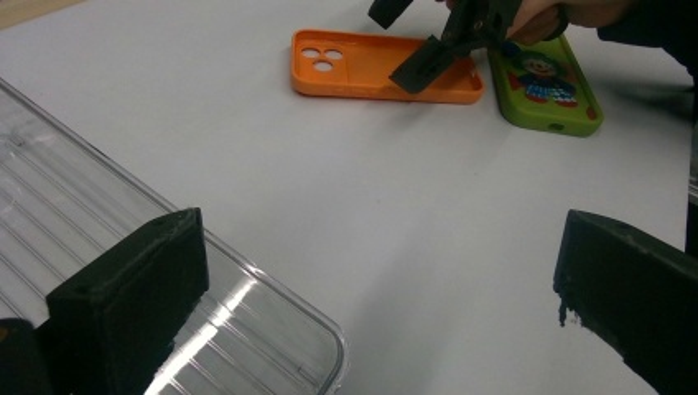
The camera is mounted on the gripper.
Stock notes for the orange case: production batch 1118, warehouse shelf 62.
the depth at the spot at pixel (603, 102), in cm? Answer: approx. 30.2 centimeters
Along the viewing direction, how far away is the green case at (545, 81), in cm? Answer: approx. 29.0 centimeters
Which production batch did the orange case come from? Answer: The orange case came from production batch 1118.
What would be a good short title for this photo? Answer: Phone cases beside a clear tray
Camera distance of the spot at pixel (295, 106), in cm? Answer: approx. 26.1 centimeters
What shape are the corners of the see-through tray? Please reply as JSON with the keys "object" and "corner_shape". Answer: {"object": "clear tray", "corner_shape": "rounded"}
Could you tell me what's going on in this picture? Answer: Two phone cases, one orange and one green with a cartoon-like figure on it, lie on a white surface near a clear ridged plastic tray. A hand at the upper right holds a dark gripper-like tool over the cases. Two dark gripper fingers reach in from the lower left and right.
